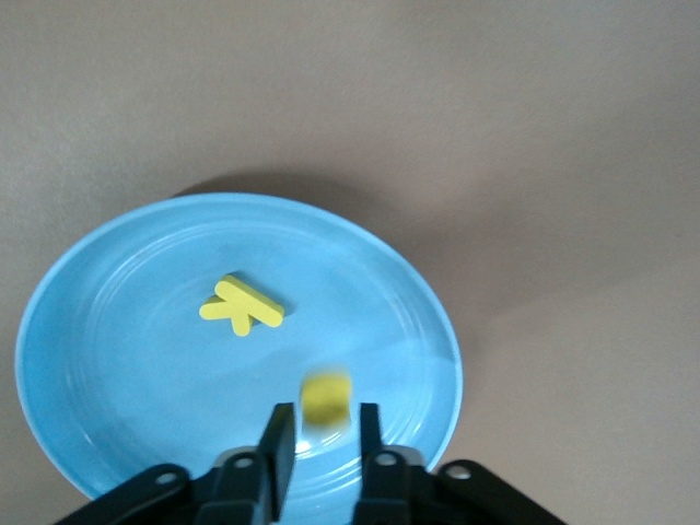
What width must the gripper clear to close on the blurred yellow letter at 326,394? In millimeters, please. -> 18 mm.
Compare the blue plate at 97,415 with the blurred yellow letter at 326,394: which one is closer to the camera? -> The blurred yellow letter.
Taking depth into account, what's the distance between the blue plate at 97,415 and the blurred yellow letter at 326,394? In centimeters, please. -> 12.9 cm.
